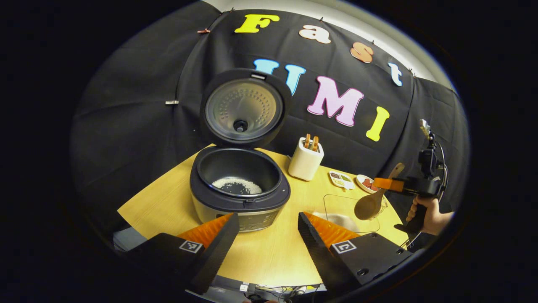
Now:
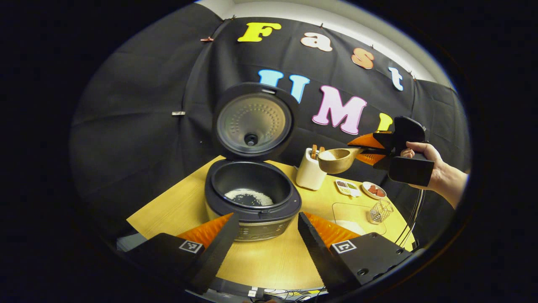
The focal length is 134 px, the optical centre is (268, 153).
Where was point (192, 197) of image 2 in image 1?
[182, 186]
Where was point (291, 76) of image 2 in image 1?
[286, 66]
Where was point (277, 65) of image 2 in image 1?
[273, 55]
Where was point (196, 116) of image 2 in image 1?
[190, 105]
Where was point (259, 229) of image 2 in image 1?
[245, 219]
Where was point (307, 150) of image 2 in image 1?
[301, 139]
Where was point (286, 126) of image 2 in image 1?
[277, 112]
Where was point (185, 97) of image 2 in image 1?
[179, 87]
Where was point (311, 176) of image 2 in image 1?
[304, 166]
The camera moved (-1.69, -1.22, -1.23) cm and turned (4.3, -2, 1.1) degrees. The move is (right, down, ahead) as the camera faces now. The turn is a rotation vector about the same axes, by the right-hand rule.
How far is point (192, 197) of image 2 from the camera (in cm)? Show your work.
Same point in image 1: (182, 186)
Lens distortion: too large to triangulate
Depth by eye ≈ 38.3 cm
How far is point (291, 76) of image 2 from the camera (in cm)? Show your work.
Same point in image 1: (286, 66)
Lens distortion: too large to triangulate
Depth by eye ≈ 71.2 cm
